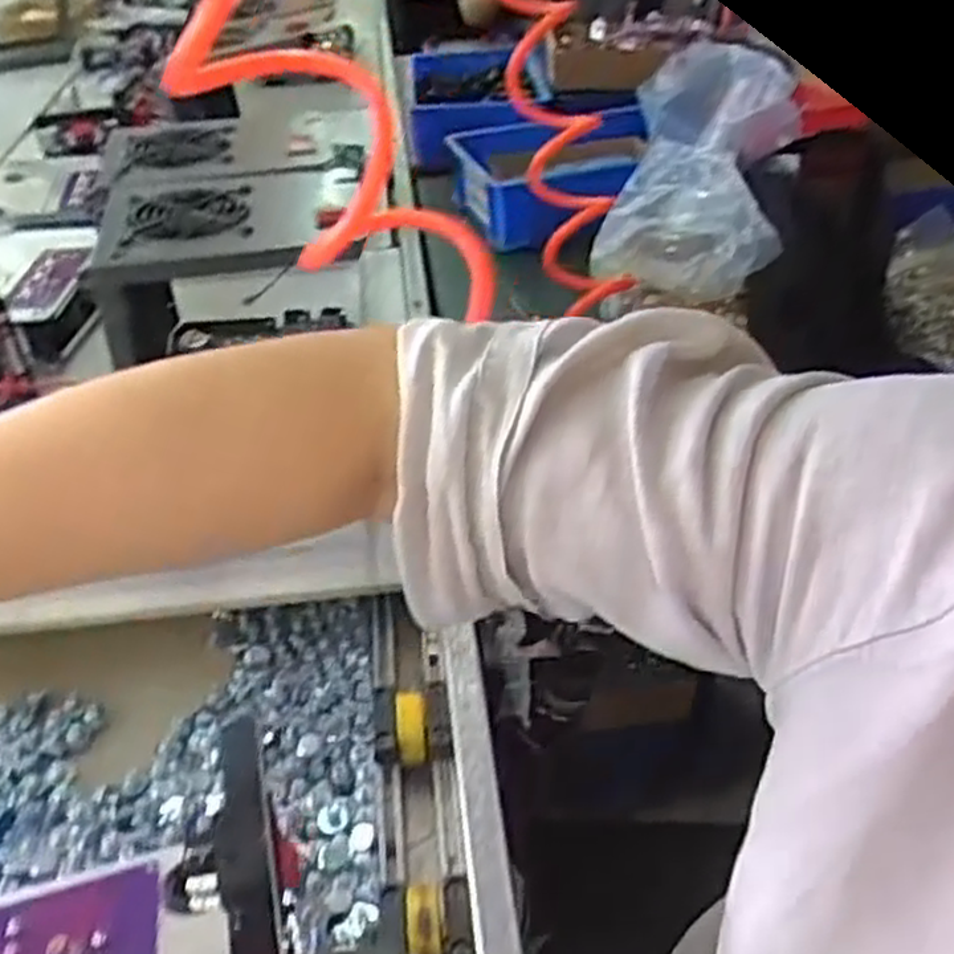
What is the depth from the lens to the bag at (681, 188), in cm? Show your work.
Edge pixels: (743, 43), (673, 295)
Real size parallel to the image plane ≈ 24.6 cm
Size in pixels = √((743 − 673)² + (295 − 43)²) = 262 px
Focal length ≈ 980 px
Depth = focal length × real size ÷ size in pixels = 980 × 24.6 ÷ 262 = 92.0 cm
